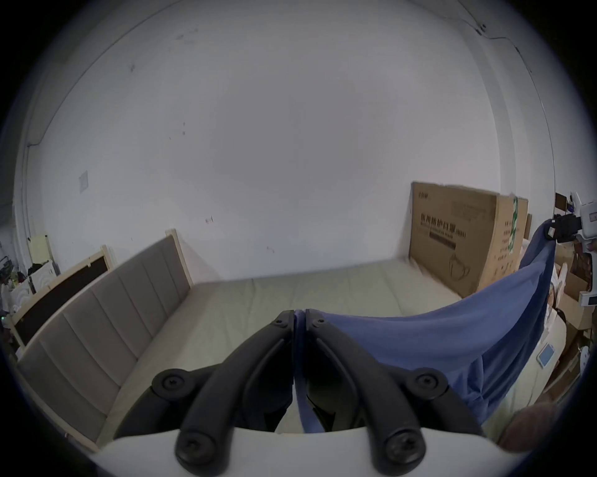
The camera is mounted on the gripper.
**What distance separates pixel (409, 213) from the camera?**
39.6 in.

**Range to pixel (300, 114)?**
31.4 in.

**How much distance separates the camera from pixel (220, 311)?**
29.8 in.

